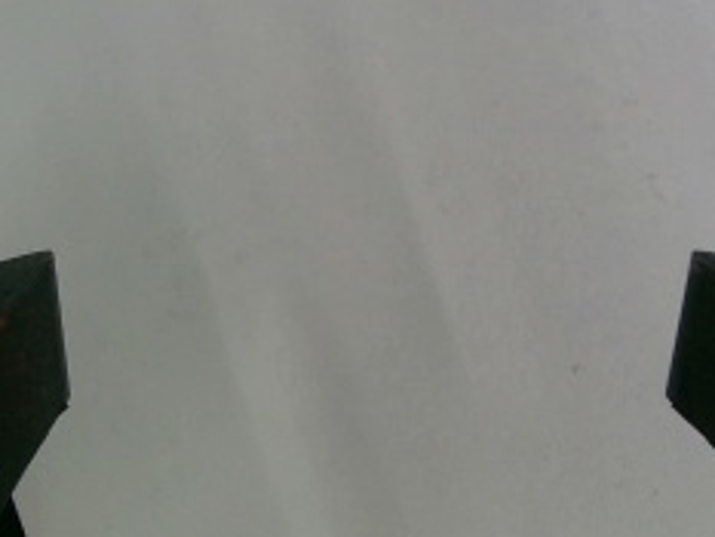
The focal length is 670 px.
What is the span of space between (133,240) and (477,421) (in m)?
0.11

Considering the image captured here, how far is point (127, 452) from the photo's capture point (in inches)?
7.47

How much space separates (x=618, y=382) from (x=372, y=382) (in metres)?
0.07

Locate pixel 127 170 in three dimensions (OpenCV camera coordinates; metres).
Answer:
(-0.065, -0.028, 0.183)

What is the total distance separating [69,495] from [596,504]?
15.3cm

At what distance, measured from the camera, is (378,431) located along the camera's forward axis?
195 mm

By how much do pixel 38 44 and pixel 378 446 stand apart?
0.15 meters

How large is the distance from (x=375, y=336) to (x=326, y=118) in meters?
0.06

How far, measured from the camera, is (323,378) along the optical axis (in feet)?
0.63

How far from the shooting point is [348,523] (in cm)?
19.6

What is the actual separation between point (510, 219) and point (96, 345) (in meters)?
0.12

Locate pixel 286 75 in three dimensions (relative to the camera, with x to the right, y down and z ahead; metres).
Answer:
(-0.020, -0.054, 0.184)

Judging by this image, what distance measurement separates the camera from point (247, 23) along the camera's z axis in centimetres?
18.2

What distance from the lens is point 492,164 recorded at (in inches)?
7.49

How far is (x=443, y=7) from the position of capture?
7.29 inches

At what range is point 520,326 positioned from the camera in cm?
19.5

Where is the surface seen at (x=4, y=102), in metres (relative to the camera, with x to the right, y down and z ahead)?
(-0.100, -0.047, 0.179)

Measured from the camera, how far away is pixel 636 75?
0.19 meters
